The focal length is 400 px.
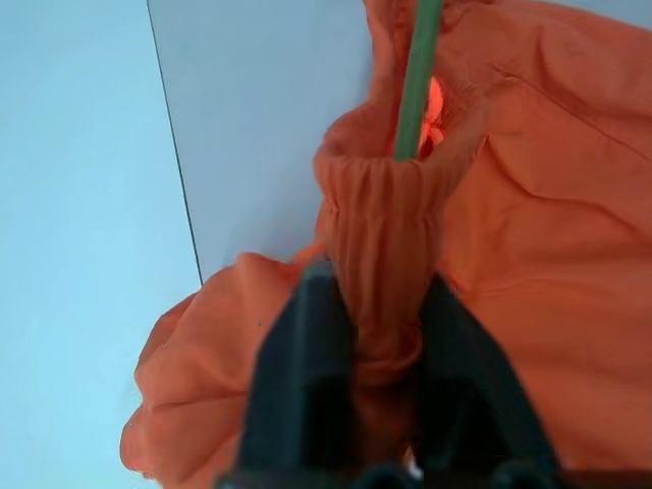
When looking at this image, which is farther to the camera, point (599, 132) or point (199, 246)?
point (199, 246)

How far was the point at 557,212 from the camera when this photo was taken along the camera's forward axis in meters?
0.20

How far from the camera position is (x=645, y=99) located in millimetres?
187

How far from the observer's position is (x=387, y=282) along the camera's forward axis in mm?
62

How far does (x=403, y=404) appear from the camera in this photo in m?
0.07

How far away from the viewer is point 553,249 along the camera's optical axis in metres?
0.20

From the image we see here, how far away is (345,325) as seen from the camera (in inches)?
2.41

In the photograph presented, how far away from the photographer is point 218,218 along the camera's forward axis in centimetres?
30.8

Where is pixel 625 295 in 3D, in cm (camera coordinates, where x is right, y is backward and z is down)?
(14.4, -18.9, 2.3)

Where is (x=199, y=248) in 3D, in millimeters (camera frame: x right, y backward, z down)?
(-98, -312, 1)

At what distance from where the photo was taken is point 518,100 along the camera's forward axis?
207 mm

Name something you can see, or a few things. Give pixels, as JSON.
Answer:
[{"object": "wire hanger", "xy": [418, 83]}, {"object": "shorts", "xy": [540, 233]}]

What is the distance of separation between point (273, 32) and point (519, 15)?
184 mm

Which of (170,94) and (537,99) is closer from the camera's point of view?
(537,99)

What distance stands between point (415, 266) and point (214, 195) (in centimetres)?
27.2

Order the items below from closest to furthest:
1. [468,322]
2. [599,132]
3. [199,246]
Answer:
[468,322] → [599,132] → [199,246]

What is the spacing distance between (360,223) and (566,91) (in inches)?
7.75

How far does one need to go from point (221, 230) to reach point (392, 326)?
259 millimetres
